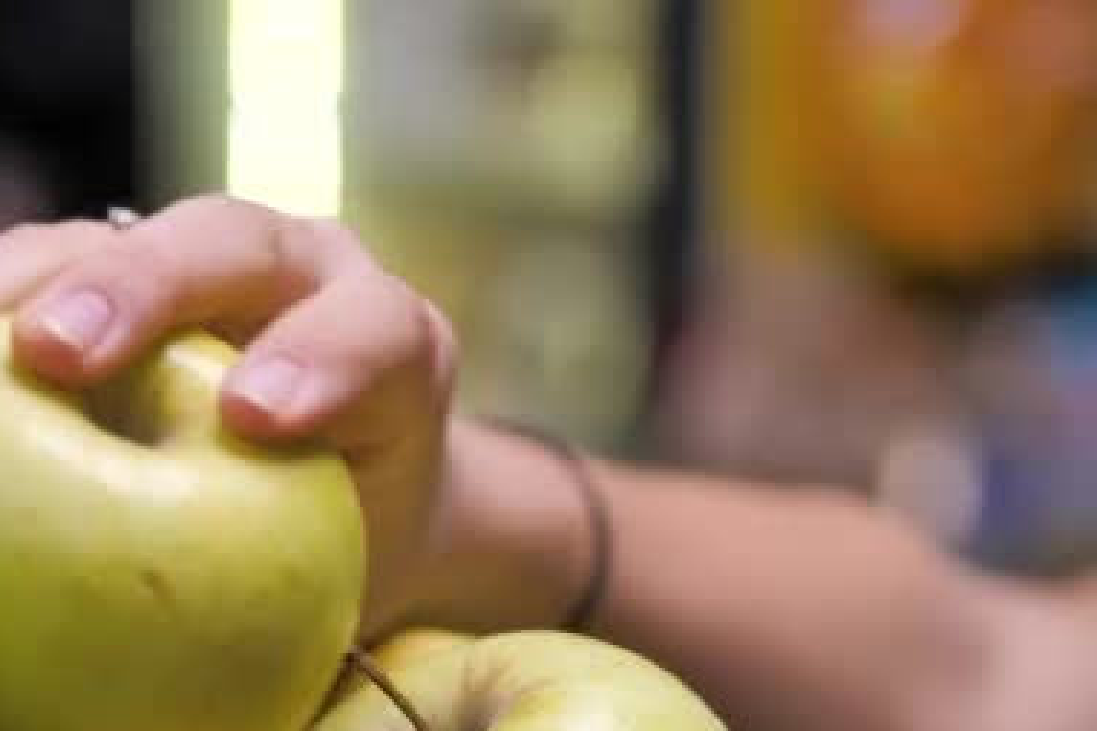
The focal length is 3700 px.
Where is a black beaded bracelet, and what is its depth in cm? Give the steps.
Pixel: (594, 522)
Edge pixels: (551, 433), (591, 623)
Apparent size = √((591 − 551)² + (623 − 433)²) = 194 px
True size ≈ 4.6 cm
Depth = focal length × true size ÷ apparent size = 3700 × 4.6 ÷ 194 = 87.7 cm
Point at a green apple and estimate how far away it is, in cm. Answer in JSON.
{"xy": [110, 582], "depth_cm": 48.6}
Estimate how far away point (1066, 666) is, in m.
1.016
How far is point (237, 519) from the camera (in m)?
0.497
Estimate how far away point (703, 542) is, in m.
0.943
